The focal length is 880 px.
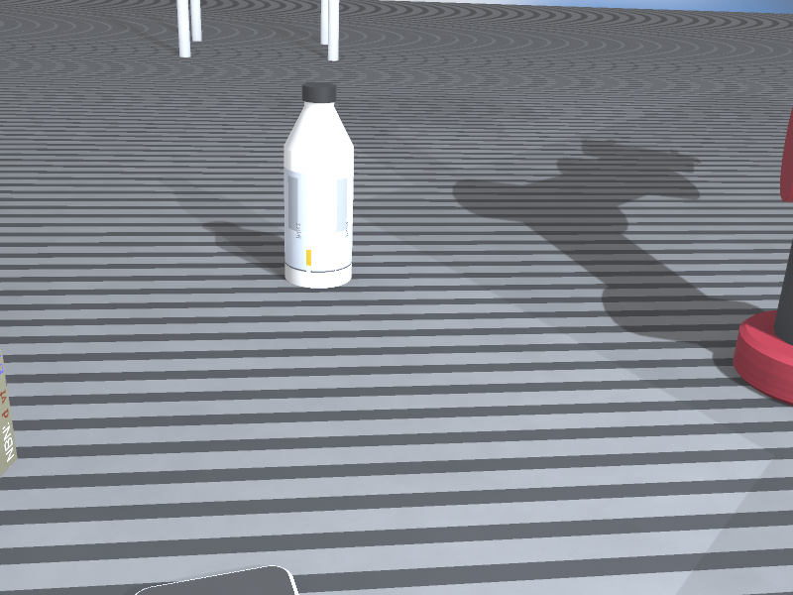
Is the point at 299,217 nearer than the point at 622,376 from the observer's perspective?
No

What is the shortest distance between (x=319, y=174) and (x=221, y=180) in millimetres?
409

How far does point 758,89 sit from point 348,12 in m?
2.198

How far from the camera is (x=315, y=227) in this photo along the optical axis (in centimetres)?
77.6

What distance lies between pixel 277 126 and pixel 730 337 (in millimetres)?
939

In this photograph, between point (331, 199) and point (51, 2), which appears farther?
point (51, 2)

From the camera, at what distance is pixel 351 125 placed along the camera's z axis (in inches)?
59.27

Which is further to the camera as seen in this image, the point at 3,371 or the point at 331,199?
the point at 331,199

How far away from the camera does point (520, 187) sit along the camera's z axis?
3.801ft

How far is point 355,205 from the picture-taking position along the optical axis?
3.446ft

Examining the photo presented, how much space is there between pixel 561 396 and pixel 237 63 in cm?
175.4

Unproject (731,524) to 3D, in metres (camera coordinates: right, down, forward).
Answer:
(0.186, 0.126, 0.490)

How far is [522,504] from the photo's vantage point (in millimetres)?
500

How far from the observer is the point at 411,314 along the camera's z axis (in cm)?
74.9

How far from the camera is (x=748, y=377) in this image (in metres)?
0.645

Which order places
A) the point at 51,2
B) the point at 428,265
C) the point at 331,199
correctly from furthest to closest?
the point at 51,2 > the point at 428,265 > the point at 331,199

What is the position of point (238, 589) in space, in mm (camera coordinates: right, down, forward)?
(-74, 137, 414)

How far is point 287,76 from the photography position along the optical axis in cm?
200.3

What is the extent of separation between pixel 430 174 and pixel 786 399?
2.218 feet

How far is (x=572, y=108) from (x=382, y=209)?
84.7 cm

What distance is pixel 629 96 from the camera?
192.5 cm

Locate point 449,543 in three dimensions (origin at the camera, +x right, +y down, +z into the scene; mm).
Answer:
(28, 130, 465)

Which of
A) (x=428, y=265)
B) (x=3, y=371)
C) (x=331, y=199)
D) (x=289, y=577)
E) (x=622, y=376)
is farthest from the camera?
(x=428, y=265)
